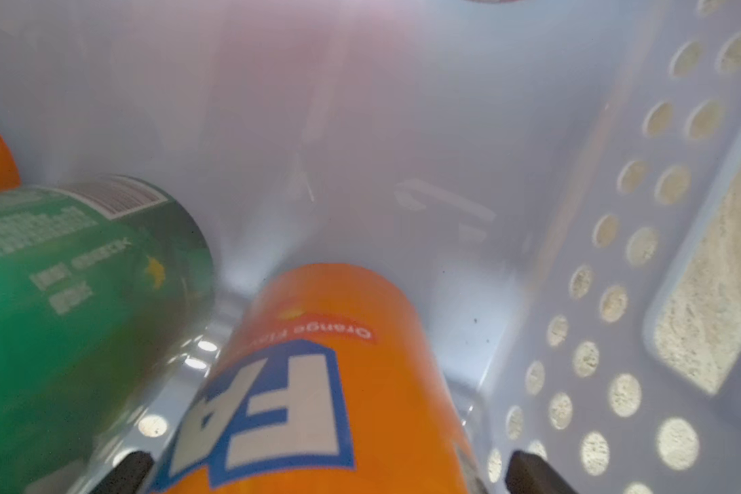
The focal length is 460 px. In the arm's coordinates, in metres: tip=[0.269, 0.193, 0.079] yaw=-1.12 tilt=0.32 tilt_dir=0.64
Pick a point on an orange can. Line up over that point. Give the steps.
Orange can: at (316, 486)
Going straight down, the gripper lands at: (344, 338)
Offset right in the picture ~ -0.001 m
Offset up in the picture ~ 0.024 m (as if seen from straight overhead; perspective puts the point's pixel below the landing spot)
Picture right, in the arm's axes = (cos(yaw), sin(yaw)) = (cos(-1.12), sin(-1.12)) = (0.436, -0.900)
Picture up, in the arm's axes = (-sin(yaw), cos(yaw)) = (0.900, 0.436)
Move = offset right * picture right + offset up * picture up = -0.001 * (0.436, -0.900) + 0.024 * (0.900, 0.436) = (0.021, 0.011) m
Goal = tip + move = (0.269, 0.193) + (0.021, 0.011) = (0.290, 0.204) m
Distance to move = sqrt(0.021**2 + 0.011**2) = 0.024 m
Lined up before moving (within 0.02 m)? 0.024 >= 0.02, so no
